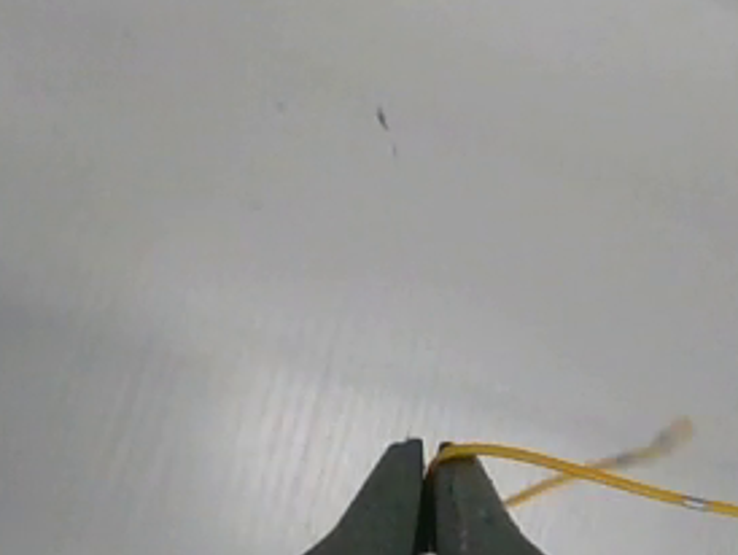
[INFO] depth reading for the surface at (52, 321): 32.5 cm.
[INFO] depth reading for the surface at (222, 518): 33.0 cm.
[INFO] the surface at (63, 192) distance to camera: 32.9 cm.
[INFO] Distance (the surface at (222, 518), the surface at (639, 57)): 21.5 cm.
